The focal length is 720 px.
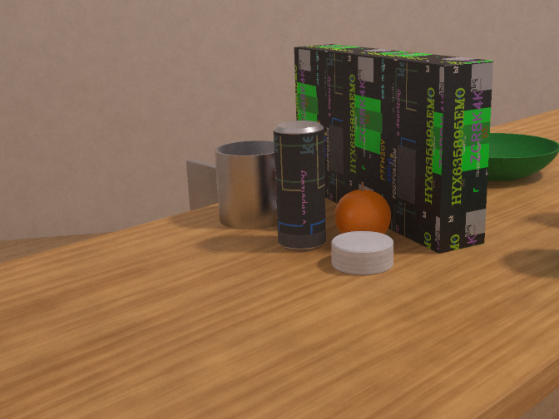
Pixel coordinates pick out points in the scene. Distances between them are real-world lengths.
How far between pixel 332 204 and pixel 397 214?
142mm

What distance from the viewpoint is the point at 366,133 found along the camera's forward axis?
0.841 metres

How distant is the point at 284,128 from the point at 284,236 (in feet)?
0.385

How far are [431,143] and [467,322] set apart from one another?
21.0 cm

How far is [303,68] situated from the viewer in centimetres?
96.0

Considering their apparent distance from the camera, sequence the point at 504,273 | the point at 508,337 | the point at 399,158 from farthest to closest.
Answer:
the point at 399,158 → the point at 504,273 → the point at 508,337

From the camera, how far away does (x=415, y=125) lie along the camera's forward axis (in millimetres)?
750

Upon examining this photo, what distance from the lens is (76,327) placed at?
0.615 m

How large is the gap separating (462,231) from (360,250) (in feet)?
0.426

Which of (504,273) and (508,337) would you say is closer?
(508,337)

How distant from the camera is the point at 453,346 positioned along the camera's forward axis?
1.833 ft

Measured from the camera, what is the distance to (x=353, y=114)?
861 millimetres

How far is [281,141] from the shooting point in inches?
29.10

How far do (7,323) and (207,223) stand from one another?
0.997ft

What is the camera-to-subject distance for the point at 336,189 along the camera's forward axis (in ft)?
3.050

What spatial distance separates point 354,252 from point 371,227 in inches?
2.92

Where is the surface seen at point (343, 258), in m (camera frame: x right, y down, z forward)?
(0.062, 0.049, 0.704)

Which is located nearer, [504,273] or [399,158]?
[504,273]

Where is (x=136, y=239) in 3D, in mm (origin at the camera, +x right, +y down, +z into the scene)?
(-167, 34, 832)

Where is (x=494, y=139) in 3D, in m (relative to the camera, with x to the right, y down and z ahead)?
(0.332, -0.109, 1.109)

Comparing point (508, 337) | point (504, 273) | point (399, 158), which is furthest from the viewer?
point (399, 158)

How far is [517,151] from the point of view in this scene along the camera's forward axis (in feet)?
3.567
